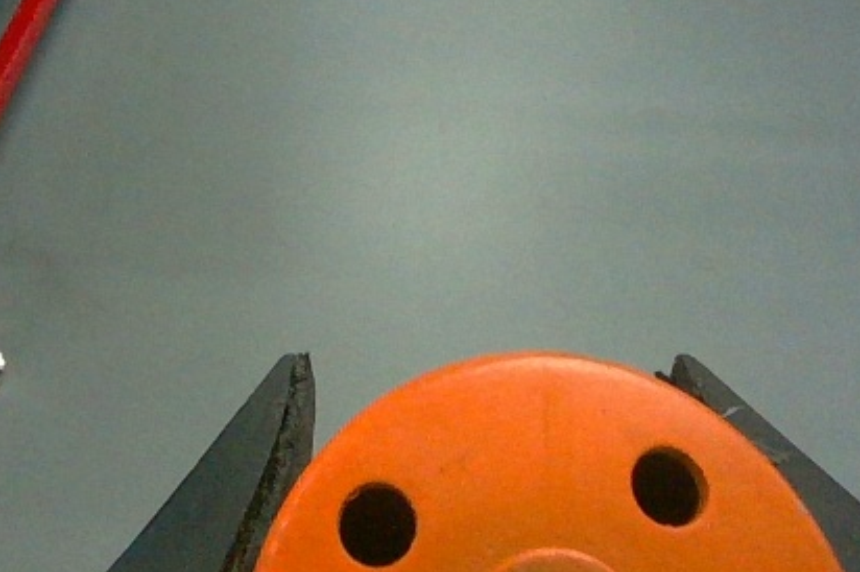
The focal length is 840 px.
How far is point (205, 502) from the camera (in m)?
0.07
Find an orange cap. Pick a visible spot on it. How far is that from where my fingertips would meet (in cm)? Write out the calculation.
Where the fingertips would meet: pixel (475, 392), depth: about 10.1 cm
Orange cap: pixel (535, 516), depth: about 6.4 cm
Forward = object depth - fingertip depth = 6.4 - 10.1 = -3.7 cm
Right of the fingertips: about 0.1 cm
Down from the fingertips: about 0.1 cm
Total distance = sqrt(forward^2 + right^2 + down^2) = sqrt((-3.7)^2 + 0.1^2 + 0.1^2) = 3.7 cm
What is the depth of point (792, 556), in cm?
6.3
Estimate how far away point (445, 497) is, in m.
0.07
